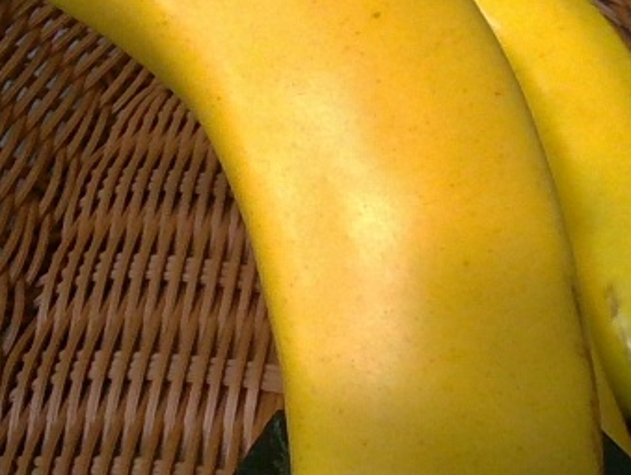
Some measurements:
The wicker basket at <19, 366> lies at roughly 20.8 cm from the camera.
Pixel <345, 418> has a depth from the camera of 7.0 cm.
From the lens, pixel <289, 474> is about 8.3 cm away.
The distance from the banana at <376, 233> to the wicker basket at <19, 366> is 16.7 cm.
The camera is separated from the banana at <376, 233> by 7.0 cm.
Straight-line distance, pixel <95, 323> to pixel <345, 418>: 15.6 cm.
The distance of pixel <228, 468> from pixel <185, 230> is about 7.4 cm.
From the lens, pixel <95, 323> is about 21.1 cm away.
